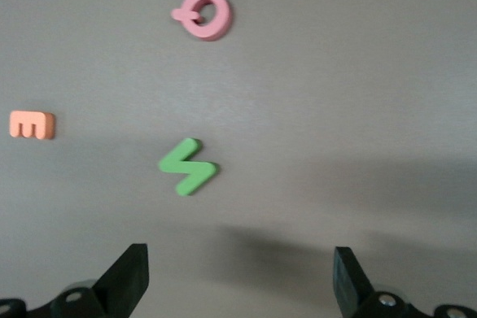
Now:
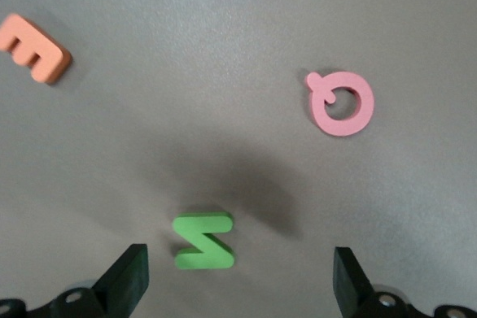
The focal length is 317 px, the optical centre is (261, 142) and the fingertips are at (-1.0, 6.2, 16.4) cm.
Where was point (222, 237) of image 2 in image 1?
[201, 158]
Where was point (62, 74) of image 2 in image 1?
[54, 129]
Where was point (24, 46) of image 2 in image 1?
[25, 125]
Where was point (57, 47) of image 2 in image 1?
[40, 113]
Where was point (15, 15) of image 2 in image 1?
[14, 111]
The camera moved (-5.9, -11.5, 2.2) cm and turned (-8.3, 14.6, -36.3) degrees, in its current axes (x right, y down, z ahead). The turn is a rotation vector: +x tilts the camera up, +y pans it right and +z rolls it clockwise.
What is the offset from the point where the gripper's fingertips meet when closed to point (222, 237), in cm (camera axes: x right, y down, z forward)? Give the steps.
Match in image 1: (201, 158)
Lens distortion: small
Corrected for the turn = (201, 158) rotated by (8.3, -14.6, 36.3) degrees = (133, 45)
Disparity in y = 45 - 237 = -192 px
Pixels from centre = 45 - 142 = -97 px
Depth = (focal length * move down - pixels from centre * move ahead) / disparity = (317 * (-11.5) - (-97) * 2.2) / (-192) = (-3645.5 - (-213.4)) / (-192) = -3432.1 / (-192) = 17.9 cm
Right of the camera = (x - centre x) * depth / focal length = (222 - 261) * 17.9 / 317 = -2.2 cm
Down from the camera = (y - centre y) * depth / focal length = (237 - 142) * 17.9 / 317 = 5.4 cm
Offset = (right, down, depth) - fingertips = (-2.2, 5.4, 17.9) - (-1.0, 6.2, 16.4) = (-1.2, -0.8, 1.5) cm
If I closed now, would that point be between the fingertips? no
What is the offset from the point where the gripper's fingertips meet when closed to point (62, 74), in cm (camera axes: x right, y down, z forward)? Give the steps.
Match in image 1: (54, 129)
Lens distortion: small
Corrected for the turn = (54, 129) rotated by (8.3, -14.6, 36.3) degrees = (-14, -109)
Disparity in y = -109 - 74 = -183 px
Pixels from centre = -109 - 142 = -251 px
Depth = (focal length * move down - pixels from centre * move ahead) / disparity = (317 * (-11.5) - (-251) * 2.2) / (-183) = (-3645.5 - (-552.2)) / (-183) = -3093.3 / (-183) = 16.9 cm
Right of the camera ~ -10.8 cm
Down from the camera ~ -3.7 cm
Offset = (right, down, depth) - fingertips = (-10.8, -3.7, 16.9) - (-1.0, 6.2, 16.4) = (-9.8, -9.9, 0.5) cm
If I closed now, would that point be between the fingertips? no
